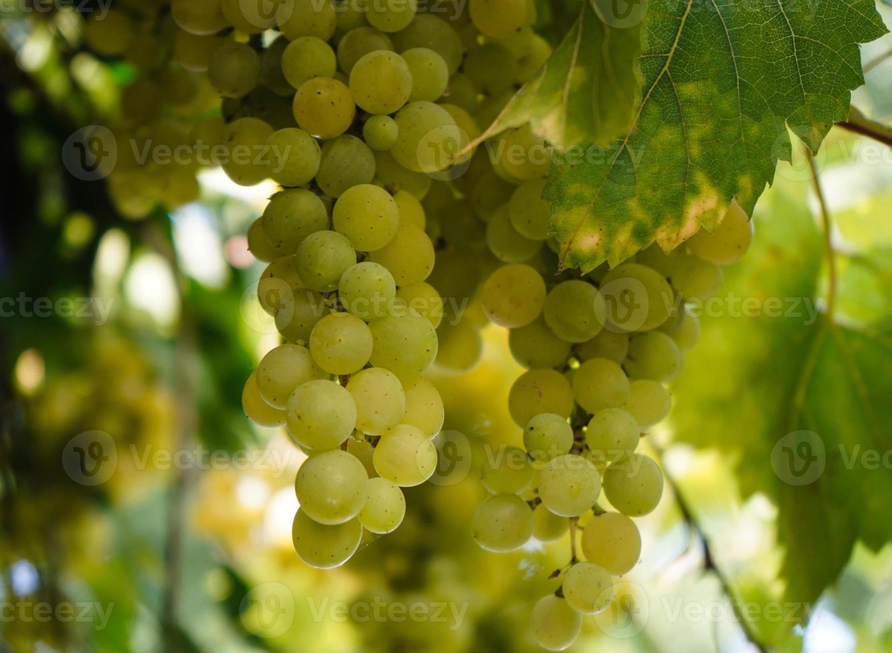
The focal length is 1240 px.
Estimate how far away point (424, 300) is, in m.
0.303
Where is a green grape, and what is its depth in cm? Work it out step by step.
Position in the image: (331, 487)
Endpoints: (321, 523), (341, 450)
Span in the image = √((341 - 321)² + (523 - 450)²) = 76 px
Physical span ≈ 1.5 cm
Distance = focal length × physical span / span in the image = 1240 × 1.5 / 76 = 24.5 cm
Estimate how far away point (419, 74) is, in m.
0.311
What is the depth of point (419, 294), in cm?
30.5
